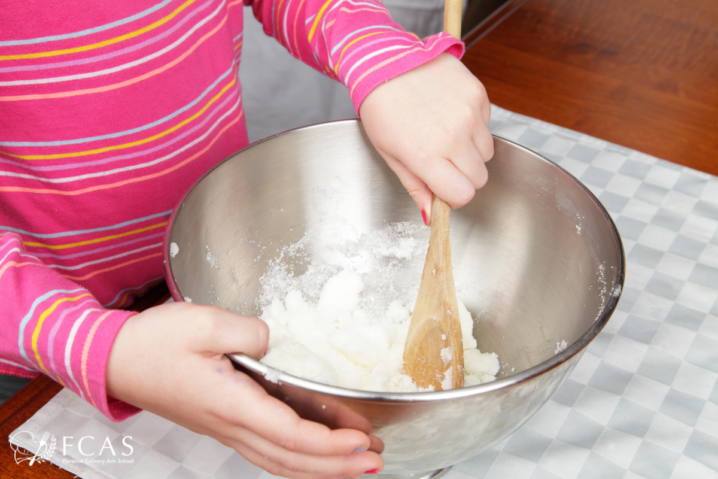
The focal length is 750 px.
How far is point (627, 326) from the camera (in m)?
0.533
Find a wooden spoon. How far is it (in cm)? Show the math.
Location: (437, 315)
Edges: (434, 388), (439, 199)
Span in pixels = sqrt((439 - 434)^2 + (388 - 199)^2) = 189 px
Real span: about 12.0 cm
Distance = focal length * real span / span in pixels = 750 * 12.0 / 189 = 47.6 cm
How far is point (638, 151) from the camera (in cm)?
66.1
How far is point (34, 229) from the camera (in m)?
0.515
